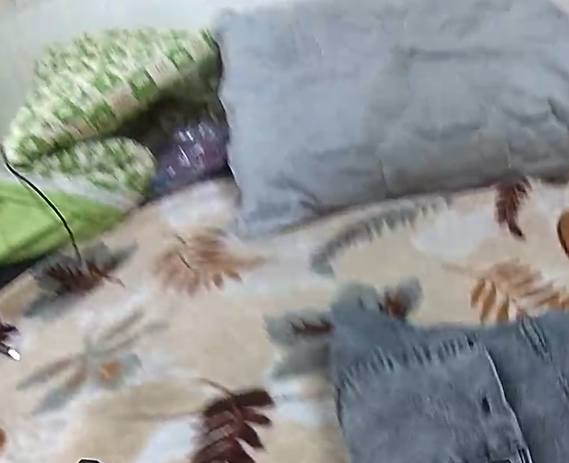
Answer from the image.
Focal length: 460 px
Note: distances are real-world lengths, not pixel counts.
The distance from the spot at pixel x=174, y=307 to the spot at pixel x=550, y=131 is 52 centimetres.
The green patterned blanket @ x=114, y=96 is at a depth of 65 centimetres.
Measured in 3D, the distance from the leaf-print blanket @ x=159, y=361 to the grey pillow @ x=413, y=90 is 45 centimetres.
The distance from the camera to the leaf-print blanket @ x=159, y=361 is 40 centimetres.
